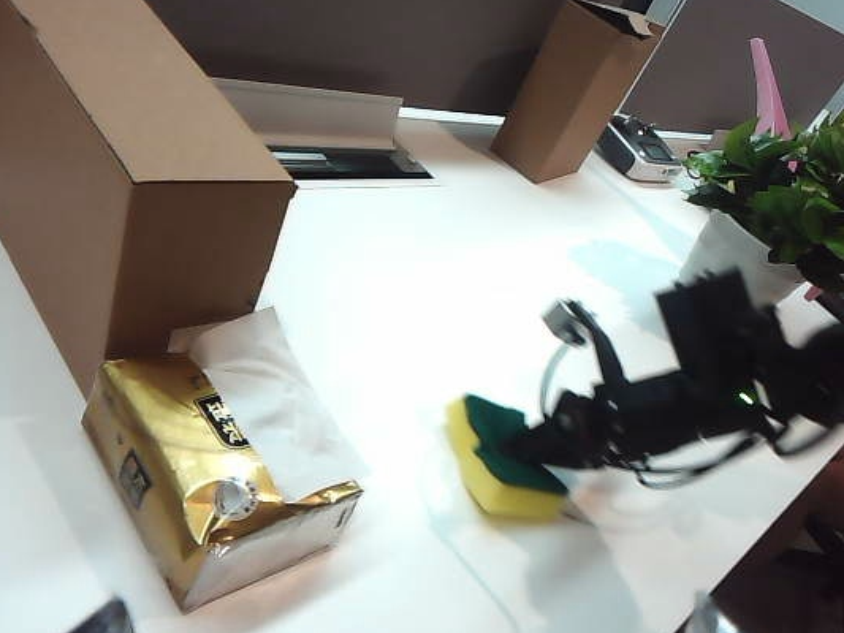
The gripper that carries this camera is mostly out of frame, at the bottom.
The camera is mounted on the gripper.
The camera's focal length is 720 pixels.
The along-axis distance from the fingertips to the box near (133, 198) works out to 275 millimeters.
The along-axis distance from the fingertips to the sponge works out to 345 millimeters.
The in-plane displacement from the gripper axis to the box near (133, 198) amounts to 162 millimeters to the left and 31 millimeters down.
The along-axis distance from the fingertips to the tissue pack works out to 206 millimeters.
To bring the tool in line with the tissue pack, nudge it left.
